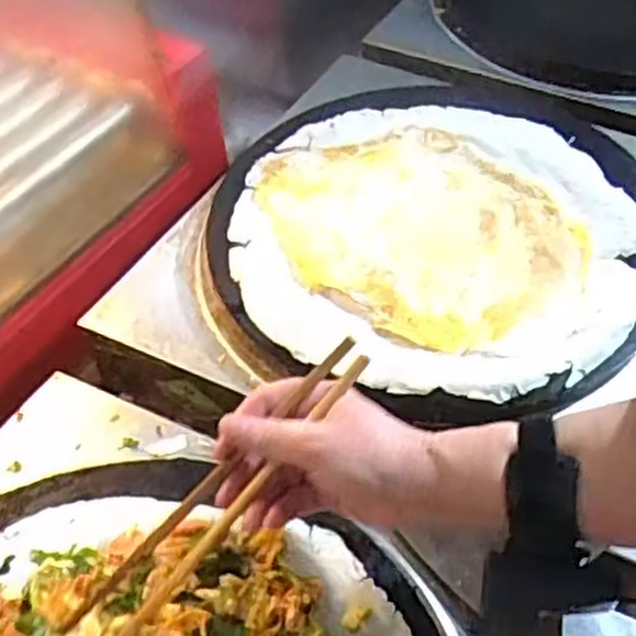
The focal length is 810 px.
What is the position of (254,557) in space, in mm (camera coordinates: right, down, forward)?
(-37, 147, 498)

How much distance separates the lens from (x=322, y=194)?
709mm

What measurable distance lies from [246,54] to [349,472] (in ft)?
2.73

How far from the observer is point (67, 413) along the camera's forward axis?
0.62 meters

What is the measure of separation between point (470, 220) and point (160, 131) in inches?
13.33

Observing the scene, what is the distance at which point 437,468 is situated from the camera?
0.42 m

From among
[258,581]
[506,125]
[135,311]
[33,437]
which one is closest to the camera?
[258,581]

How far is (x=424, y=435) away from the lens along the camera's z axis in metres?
0.44

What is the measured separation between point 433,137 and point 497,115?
0.07 m

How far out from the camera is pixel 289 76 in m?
1.13

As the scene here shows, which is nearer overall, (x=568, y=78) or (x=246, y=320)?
(x=246, y=320)

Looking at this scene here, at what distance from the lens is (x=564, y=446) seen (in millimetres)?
401

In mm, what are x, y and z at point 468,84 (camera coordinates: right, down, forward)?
(160, -245, 849)

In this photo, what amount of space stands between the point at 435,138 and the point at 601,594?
1.536ft

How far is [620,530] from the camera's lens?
0.39 m

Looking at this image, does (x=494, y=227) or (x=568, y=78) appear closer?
(x=494, y=227)

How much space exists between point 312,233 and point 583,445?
1.098ft

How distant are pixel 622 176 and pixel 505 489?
1.325 feet

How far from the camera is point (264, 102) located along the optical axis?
0.99m

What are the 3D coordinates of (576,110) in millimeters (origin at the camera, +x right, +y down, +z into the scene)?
(265, -212, 810)

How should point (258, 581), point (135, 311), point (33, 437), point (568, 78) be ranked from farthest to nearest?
point (568, 78), point (135, 311), point (33, 437), point (258, 581)

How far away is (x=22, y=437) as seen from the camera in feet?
2.01

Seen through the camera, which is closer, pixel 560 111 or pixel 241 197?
pixel 241 197
